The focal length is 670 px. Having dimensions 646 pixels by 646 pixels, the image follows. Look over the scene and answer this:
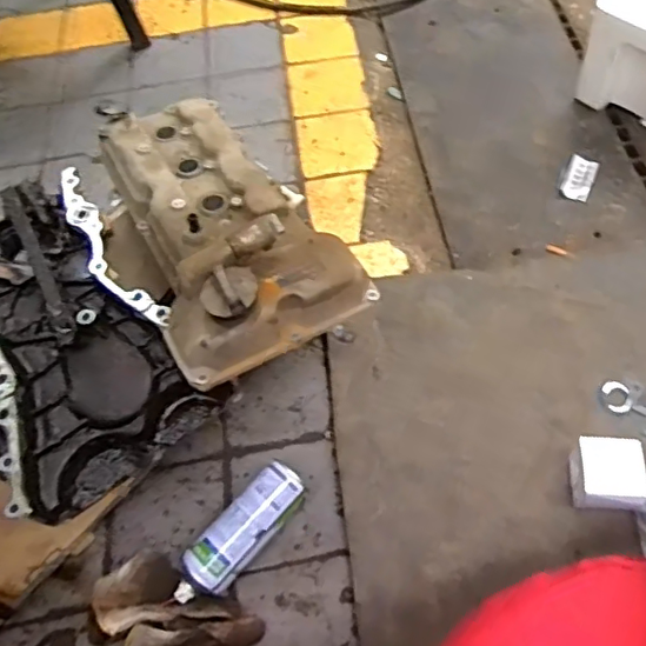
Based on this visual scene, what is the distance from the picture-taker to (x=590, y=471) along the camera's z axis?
822 millimetres

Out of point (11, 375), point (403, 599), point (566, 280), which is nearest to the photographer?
point (11, 375)

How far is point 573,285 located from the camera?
1.026 m

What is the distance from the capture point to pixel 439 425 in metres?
0.921

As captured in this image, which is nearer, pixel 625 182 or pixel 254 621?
pixel 254 621

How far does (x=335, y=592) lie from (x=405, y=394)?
0.261 metres

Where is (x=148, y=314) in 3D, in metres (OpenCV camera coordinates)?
(-0.186, -0.012, 0.758)

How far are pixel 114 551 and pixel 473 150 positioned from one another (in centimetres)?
86.5

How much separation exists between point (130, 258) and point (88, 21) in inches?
31.97

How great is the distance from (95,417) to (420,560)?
419 millimetres

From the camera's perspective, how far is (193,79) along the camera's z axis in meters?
1.365

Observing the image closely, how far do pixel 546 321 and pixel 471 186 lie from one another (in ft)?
1.029

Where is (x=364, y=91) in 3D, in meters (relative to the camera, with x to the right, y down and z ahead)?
(0.081, -0.459, 1.276)

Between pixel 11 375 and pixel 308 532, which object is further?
pixel 308 532

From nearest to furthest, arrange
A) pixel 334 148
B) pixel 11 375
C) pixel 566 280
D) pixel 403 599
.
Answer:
pixel 11 375, pixel 403 599, pixel 566 280, pixel 334 148

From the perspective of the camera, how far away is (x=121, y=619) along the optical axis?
85.1 cm

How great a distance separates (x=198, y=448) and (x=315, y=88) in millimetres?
728

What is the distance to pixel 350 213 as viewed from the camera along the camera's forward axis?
3.739ft

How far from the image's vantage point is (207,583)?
84.7 centimetres

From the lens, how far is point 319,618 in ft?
2.820

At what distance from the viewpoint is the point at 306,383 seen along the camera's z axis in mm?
1003

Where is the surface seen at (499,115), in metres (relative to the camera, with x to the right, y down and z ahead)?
(0.344, -0.403, 1.234)

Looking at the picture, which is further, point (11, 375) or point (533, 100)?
point (533, 100)
